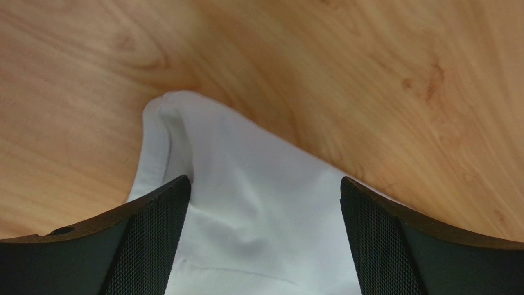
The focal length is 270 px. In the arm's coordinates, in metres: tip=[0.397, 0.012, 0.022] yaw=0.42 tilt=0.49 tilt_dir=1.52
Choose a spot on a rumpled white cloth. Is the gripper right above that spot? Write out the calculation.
Rumpled white cloth: pixel (258, 203)
Spot straight below the gripper: (259, 173)
Gap right in the image ≈ -0.001 m
Gap up in the image ≈ -0.020 m
Image right, in the arm's axes = (cos(yaw), sin(yaw)) = (cos(0.42), sin(0.42)) = (0.913, 0.408)
Image up, in the arm's axes = (-sin(yaw), cos(yaw)) = (-0.408, 0.913)
Move = gap right · image right + gap up · image up = -0.001 · (0.913, 0.408) + (-0.020) · (-0.408, 0.913) = (0.007, -0.019) m
Goal = tip + move = (0.397, 0.012) + (0.007, -0.019) = (0.404, -0.007) m
Distance to move = √(0.007² + (-0.019)²) = 0.02025 m
Lined up (within 0.02 m)? 0.02025 ≥ 0.02, so no
